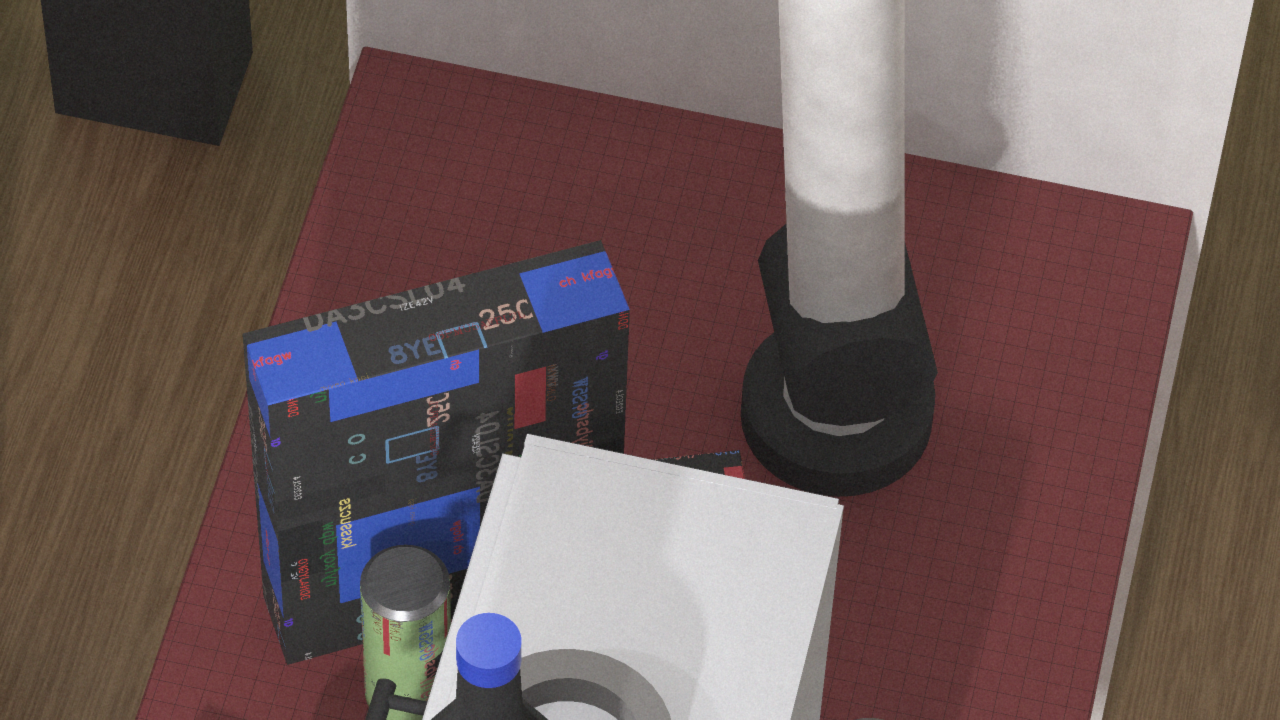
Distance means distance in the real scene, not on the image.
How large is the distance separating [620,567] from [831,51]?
32.2 centimetres

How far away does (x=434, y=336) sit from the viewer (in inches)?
104.45

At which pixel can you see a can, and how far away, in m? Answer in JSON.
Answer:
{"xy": [404, 621], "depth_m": 2.729}

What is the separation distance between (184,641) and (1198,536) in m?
1.377

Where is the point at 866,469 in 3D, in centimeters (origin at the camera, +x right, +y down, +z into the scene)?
(14.2, 6.9, 291.5)

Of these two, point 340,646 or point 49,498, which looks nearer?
point 340,646

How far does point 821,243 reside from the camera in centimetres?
275.7

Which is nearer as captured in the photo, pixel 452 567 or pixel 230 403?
pixel 452 567

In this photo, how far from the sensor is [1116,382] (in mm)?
2995

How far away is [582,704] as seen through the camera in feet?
8.055

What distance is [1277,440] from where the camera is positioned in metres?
4.074

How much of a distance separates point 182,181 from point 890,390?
1.467 m

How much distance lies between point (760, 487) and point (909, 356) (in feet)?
1.065

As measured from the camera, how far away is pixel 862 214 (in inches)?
107.54

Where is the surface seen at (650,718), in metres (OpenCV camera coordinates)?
(0.005, 0.187, 2.424)

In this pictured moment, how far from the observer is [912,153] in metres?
3.095

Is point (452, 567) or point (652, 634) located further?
point (452, 567)

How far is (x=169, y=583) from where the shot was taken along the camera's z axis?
155.99 inches
